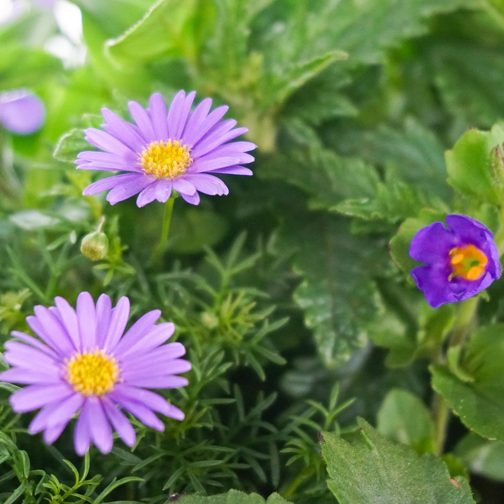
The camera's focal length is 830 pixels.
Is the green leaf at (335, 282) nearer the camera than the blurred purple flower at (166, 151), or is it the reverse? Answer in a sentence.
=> The blurred purple flower is the nearer one.
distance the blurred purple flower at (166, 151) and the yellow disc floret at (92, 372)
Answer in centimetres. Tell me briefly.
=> 3.8 centimeters or so.
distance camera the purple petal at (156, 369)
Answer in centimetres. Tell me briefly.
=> Estimated at 11.5 centimeters.
